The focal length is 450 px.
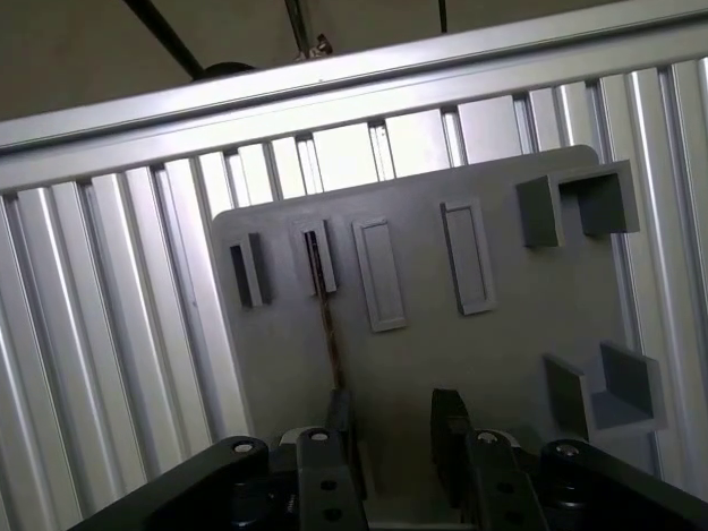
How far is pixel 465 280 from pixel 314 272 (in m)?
0.08

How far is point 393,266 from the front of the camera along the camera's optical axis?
0.745 ft

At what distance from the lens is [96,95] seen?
3.284 ft

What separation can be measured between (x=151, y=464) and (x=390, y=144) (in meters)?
0.22

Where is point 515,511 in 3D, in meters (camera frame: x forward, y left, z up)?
(0.078, -0.029, -0.044)

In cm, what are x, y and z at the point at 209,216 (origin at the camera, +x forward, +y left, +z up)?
(24.0, 7.7, 2.6)

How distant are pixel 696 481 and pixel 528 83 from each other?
0.799 ft

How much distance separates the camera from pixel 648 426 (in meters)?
0.20

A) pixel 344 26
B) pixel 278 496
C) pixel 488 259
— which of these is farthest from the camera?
pixel 344 26

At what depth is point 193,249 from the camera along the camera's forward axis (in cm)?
24.1

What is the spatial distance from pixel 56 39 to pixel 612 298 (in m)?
1.21

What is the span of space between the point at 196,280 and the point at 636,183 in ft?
0.80

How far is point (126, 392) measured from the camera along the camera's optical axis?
0.24 meters

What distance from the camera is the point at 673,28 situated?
23.8cm

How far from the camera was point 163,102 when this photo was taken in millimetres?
235

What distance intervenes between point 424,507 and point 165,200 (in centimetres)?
21.8

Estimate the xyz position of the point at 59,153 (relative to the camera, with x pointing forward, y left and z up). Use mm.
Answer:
(239, 158, 60)

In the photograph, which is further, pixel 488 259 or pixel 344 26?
pixel 344 26

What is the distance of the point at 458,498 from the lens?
0.12 meters

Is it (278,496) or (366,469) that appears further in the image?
(366,469)

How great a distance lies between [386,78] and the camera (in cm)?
24.0

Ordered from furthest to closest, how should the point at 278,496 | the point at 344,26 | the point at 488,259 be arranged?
the point at 344,26 > the point at 488,259 > the point at 278,496

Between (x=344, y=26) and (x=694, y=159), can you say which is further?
(x=344, y=26)
